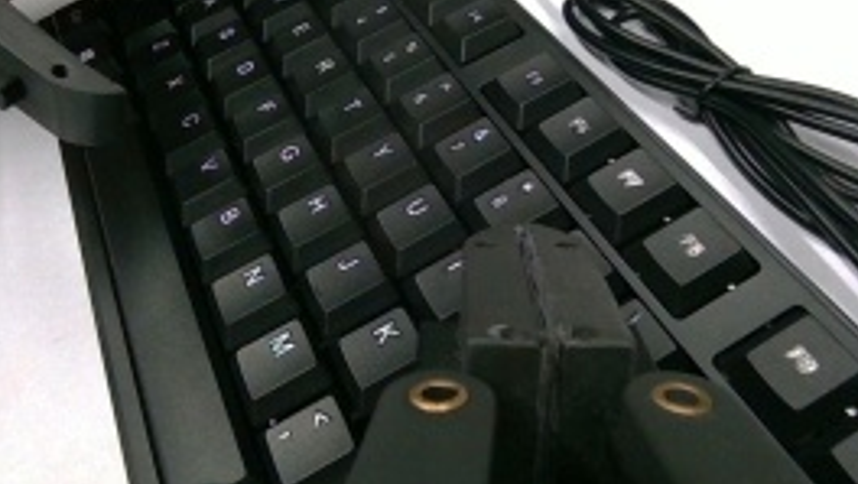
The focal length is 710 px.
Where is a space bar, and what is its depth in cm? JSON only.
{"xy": [196, 449], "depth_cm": 13.5}
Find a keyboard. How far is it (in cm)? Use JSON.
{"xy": [375, 121], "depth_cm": 17.0}
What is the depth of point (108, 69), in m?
0.20
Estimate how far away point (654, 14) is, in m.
0.19
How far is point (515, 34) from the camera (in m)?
0.18
